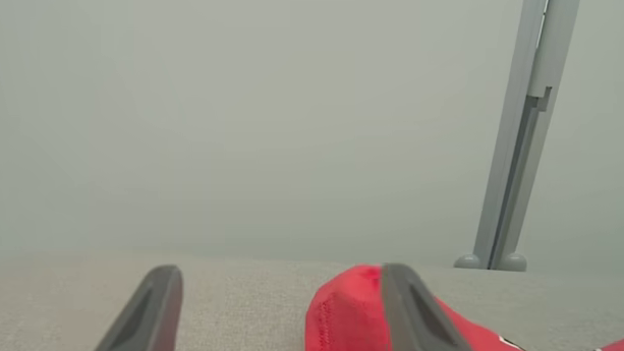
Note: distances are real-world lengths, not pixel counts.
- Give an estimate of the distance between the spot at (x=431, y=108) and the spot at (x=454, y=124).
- The distance is about 0.042 meters.
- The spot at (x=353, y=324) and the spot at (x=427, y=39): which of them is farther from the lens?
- The spot at (x=427, y=39) sits farther back.
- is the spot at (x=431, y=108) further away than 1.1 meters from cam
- nope
